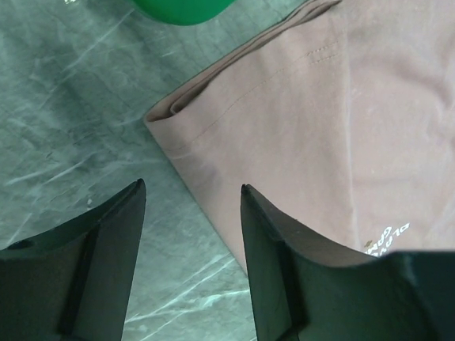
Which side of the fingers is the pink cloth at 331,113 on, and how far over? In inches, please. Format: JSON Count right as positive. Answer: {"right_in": 3.8}
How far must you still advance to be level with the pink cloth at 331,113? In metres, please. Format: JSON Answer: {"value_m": 0.083}
